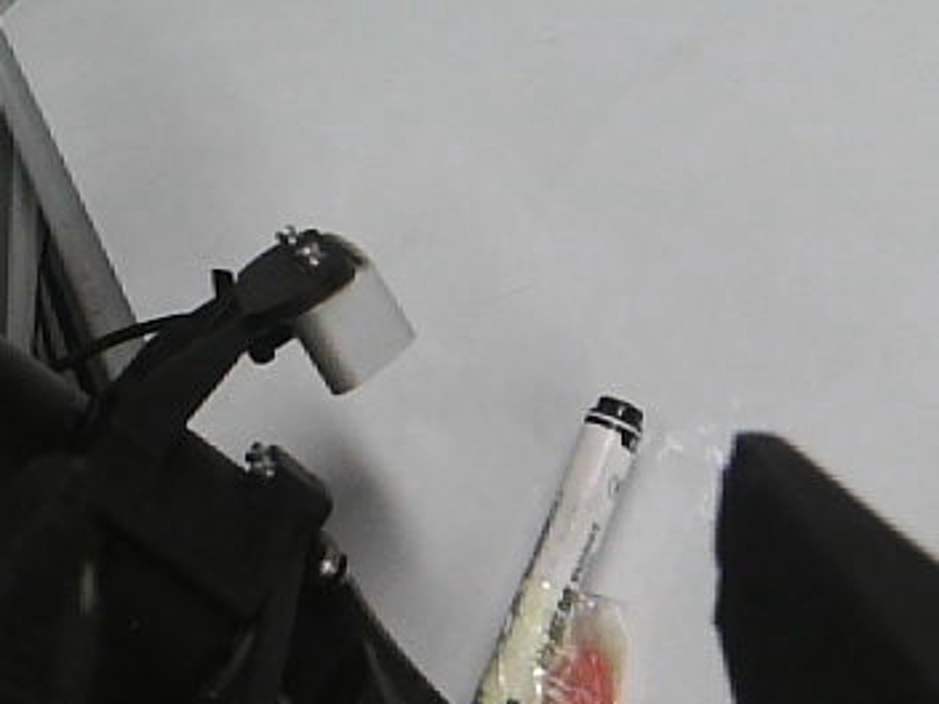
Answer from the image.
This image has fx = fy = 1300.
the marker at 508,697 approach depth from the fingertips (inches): 6.5
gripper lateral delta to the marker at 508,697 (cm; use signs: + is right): +2.5
